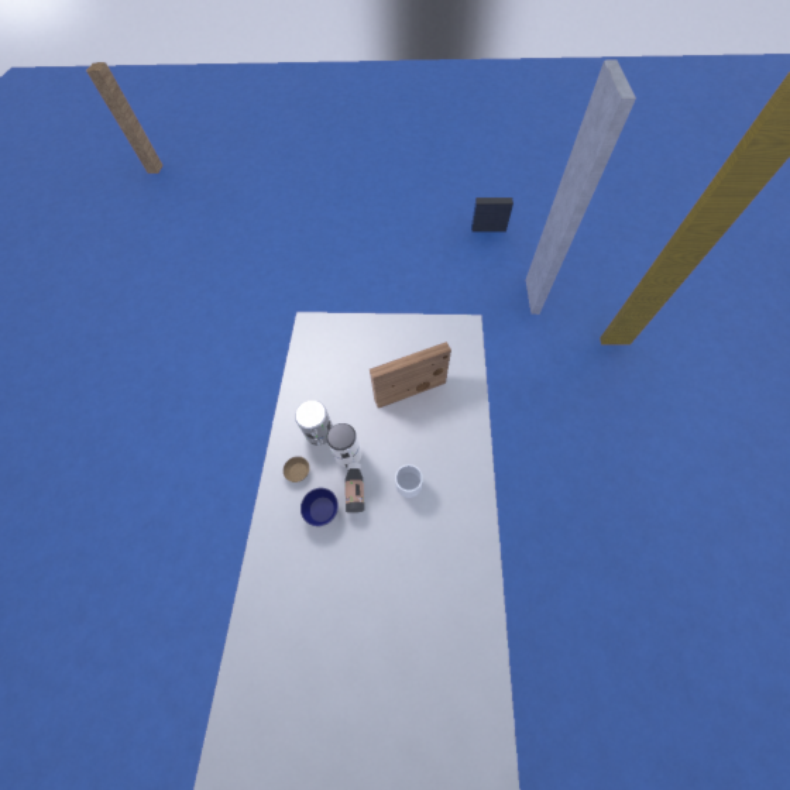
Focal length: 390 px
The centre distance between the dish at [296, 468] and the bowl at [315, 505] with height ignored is 114 mm.
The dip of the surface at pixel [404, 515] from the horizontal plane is 0°.
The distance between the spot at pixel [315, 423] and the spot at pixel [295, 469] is 144 mm.
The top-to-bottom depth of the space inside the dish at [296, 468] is 20 mm.
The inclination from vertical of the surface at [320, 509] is 90°.
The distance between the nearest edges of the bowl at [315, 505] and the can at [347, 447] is 68 mm.
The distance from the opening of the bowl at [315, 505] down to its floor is 31 mm.
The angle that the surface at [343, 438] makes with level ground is 1°.
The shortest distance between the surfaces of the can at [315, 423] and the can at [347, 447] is 29 mm.
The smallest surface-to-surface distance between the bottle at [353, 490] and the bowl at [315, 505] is 15 mm.
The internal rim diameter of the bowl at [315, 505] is 81 mm.
